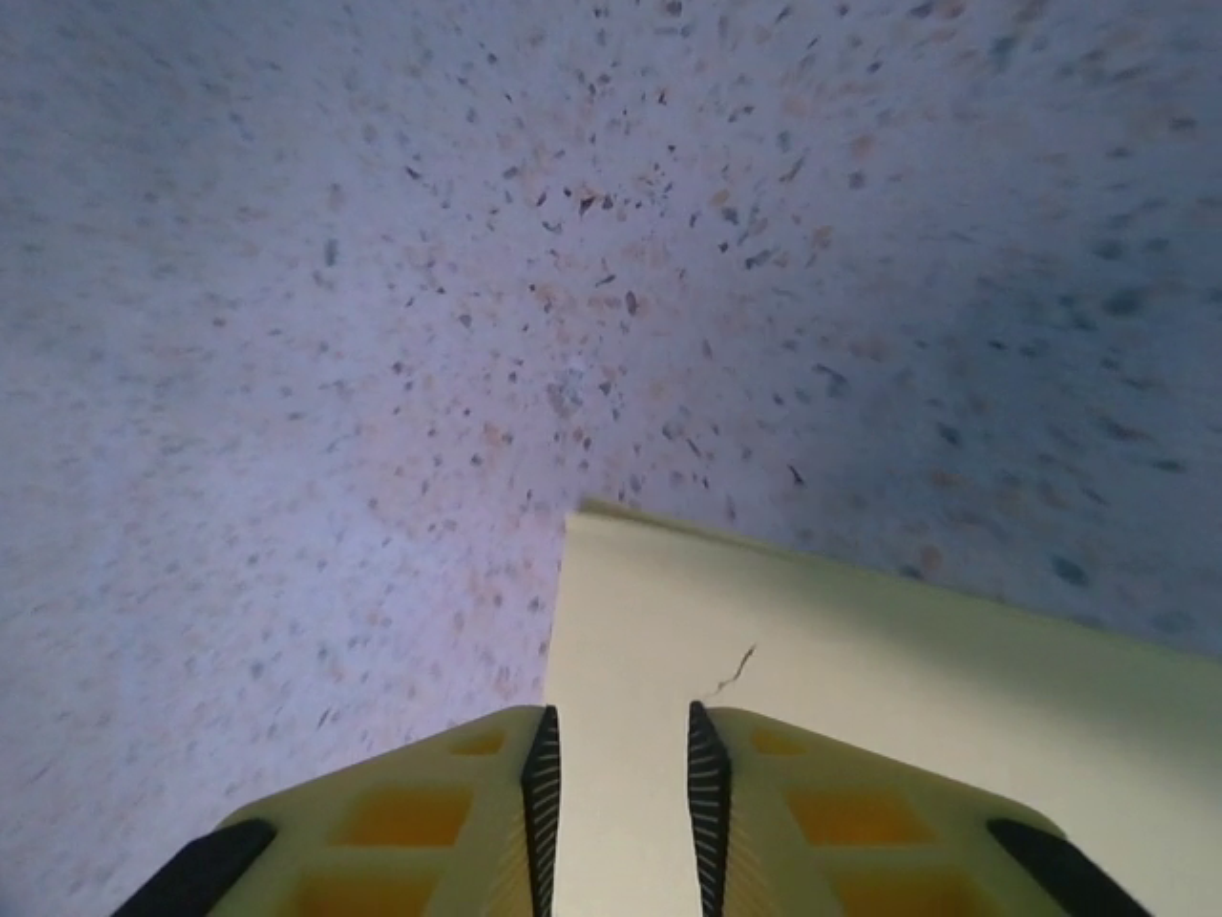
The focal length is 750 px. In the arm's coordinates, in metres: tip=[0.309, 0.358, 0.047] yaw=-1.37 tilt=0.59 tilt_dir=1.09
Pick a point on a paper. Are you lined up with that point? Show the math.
Paper: at (860, 726)
Spot straight below the gripper: (725, 653)
Error right in the image ~ 0.022 m
Error up in the image ~ -0.009 m
Image right, in the arm's axes = (cos(yaw), sin(yaw)) = (cos(-1.37), sin(-1.37)) = (0.199, -0.980)
Image up, in the arm's axes = (-sin(yaw), cos(yaw)) = (0.980, 0.199)
Move = error right * image right + error up * image up = 0.022 * (0.199, -0.980) + (-0.009) * (0.980, 0.199) = (-0.004, -0.023) m
New position = tip + move = (0.309, 0.358) + (-0.004, -0.023) = (0.305, 0.335) m
Distance to move = sqrt((-0.004)**2 + (-0.023)**2) = 0.023 m
Lined up (within 0.02 m)? 0.023 >= 0.02, so no
